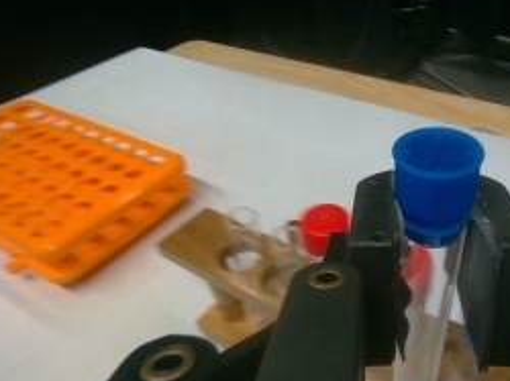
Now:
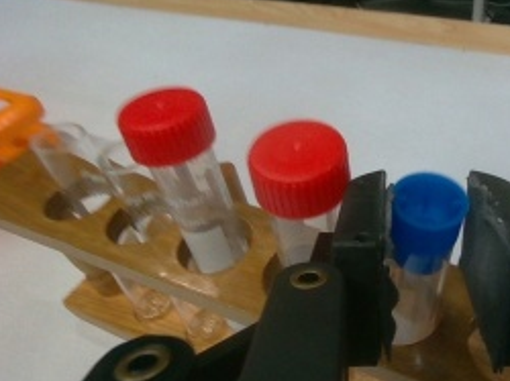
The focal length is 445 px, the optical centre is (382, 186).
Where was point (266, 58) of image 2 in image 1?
[352, 131]
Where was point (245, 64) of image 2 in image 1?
[335, 135]
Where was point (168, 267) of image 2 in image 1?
hidden
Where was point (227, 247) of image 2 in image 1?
hidden
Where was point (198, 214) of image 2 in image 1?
hidden
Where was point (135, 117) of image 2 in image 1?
[311, 225]
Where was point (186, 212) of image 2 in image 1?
hidden
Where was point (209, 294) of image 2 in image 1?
hidden
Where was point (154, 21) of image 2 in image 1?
[261, 87]
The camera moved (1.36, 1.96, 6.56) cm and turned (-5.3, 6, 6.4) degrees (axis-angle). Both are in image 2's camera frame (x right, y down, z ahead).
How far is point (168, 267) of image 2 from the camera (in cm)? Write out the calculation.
In image 1: hidden, so can't triangulate
Depth by eye ≈ 12.9 cm
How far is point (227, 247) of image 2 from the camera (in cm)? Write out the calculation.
In image 1: hidden, so can't triangulate
Depth by eye ≈ 12.9 cm
